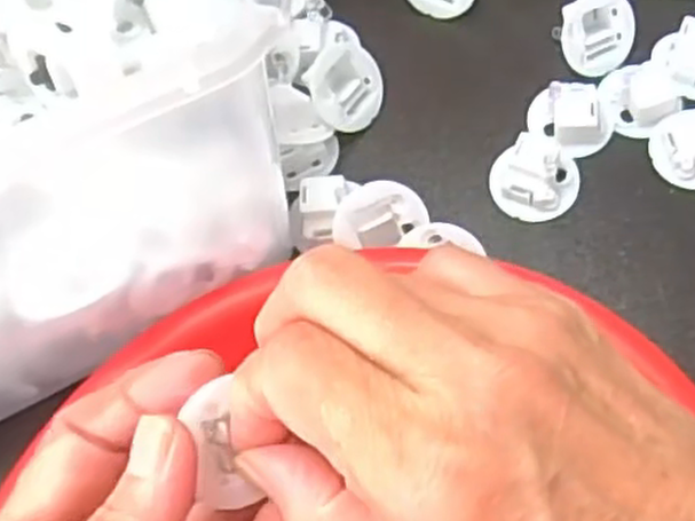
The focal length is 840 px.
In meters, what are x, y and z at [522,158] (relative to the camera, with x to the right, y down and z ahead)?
(0.065, -0.037, 0.301)

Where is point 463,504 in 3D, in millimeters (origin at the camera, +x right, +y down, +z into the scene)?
(23, 46, 160)

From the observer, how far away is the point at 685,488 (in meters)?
0.174

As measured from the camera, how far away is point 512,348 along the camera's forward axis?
175mm

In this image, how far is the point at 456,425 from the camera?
164 millimetres

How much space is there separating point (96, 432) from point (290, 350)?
0.073 meters

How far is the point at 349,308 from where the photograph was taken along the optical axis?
183 millimetres

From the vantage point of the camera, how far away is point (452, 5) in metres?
0.345

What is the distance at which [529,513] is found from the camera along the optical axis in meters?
0.164

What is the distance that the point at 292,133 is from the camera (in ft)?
1.041

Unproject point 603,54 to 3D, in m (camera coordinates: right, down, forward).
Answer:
(0.104, -0.083, 0.325)

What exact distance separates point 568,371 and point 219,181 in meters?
0.140

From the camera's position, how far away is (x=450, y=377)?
16.9 centimetres

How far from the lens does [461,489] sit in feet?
0.525
